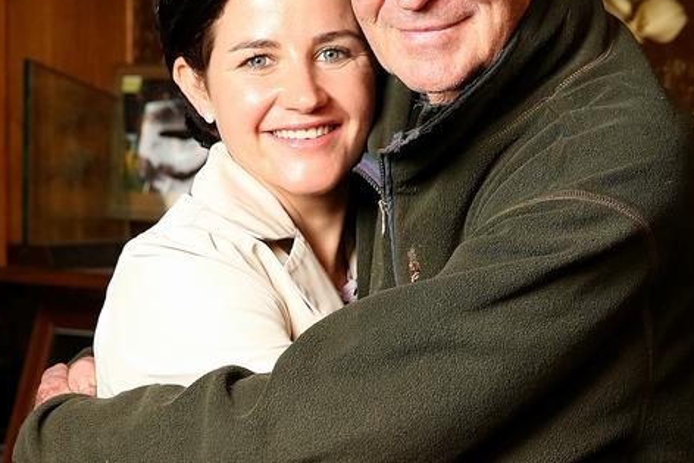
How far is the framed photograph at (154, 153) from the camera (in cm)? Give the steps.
Edges: (157, 66), (151, 222)
Real size: about 30.5 cm
Size in pixels = sqrt((157 - 151)^2 + (222 - 66)^2) = 156 px
Focal length: about 1490 px
Depth = focal length * real size / size in pixels = 1490 * 30.5 / 156 = 291.3 cm
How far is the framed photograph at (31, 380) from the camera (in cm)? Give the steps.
Edges: (94, 314), (2, 462)
Real size: about 34.7 cm
Size in pixels = sqrt((94 - 2)^2 + (462 - 314)^2) = 174 px
Depth = focal length * real size / size in pixels = 1490 * 34.7 / 174 = 297.1 cm
